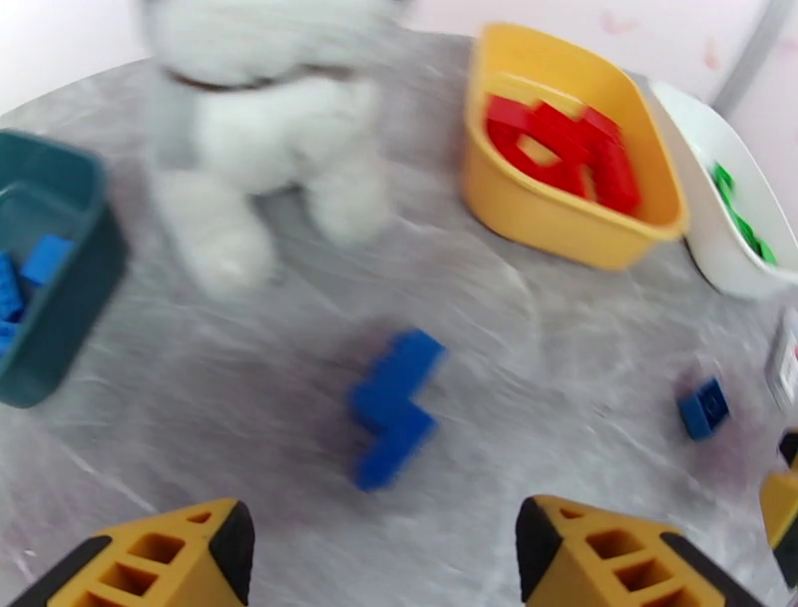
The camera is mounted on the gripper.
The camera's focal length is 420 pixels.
> Interpolating halfway from the plush dog toward the small blue brick at [51, 250], is the new point to the right or left of where you started?
left
> Which vertical edge of the frame is not the closest one to the teal tray at [51, 182], right or left?
right
> Is pulling the small blue brick at [51, 250] to the right in the photo a way to move it away from the plush dog?
no
> After spinning the image a full circle, would the teal tray at [51, 182] lie right or left of centre?
left
